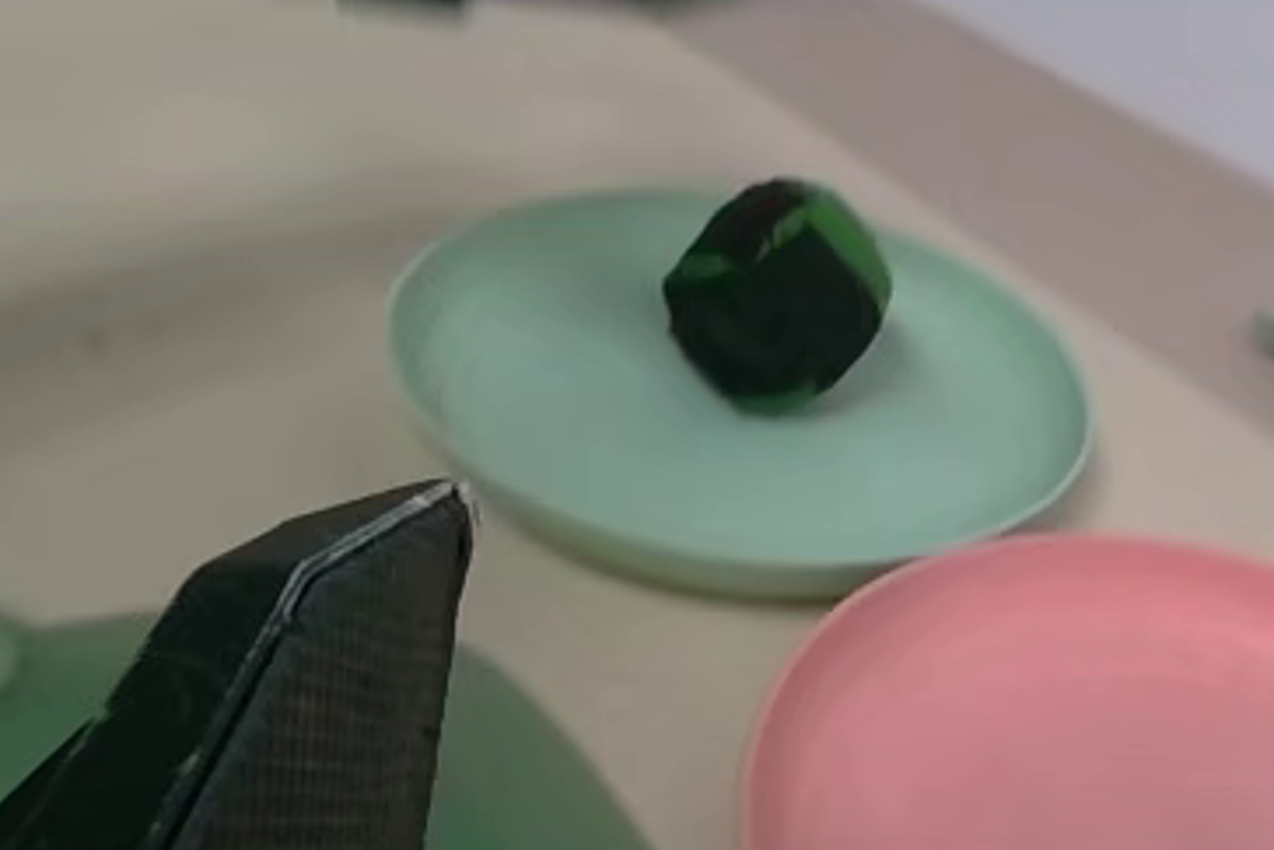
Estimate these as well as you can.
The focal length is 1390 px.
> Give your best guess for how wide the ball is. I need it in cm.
6.2 cm
